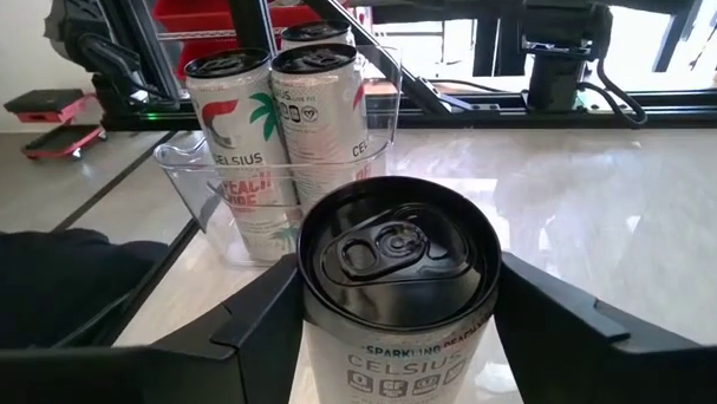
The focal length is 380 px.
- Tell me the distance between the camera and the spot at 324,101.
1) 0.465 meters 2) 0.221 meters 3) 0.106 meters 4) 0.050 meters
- 2
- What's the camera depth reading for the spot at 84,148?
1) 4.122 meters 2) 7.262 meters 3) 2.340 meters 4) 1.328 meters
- 3
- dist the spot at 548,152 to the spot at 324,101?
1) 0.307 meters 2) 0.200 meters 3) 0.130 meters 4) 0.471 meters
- 1
